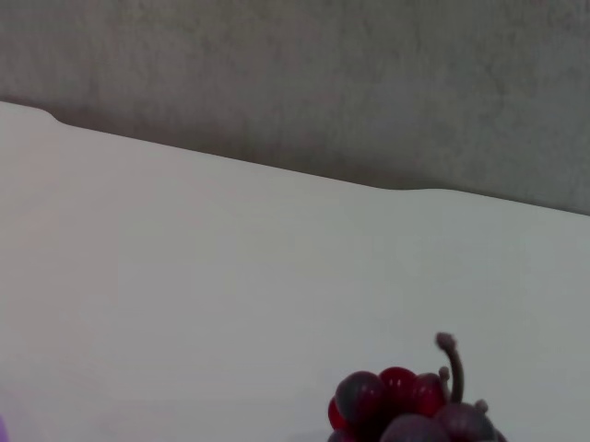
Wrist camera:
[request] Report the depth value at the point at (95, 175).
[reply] 46.4 cm
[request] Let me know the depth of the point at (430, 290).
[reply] 36.2 cm
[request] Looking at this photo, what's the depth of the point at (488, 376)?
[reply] 30.6 cm
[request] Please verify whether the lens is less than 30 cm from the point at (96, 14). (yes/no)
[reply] no
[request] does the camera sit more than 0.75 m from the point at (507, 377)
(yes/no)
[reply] no
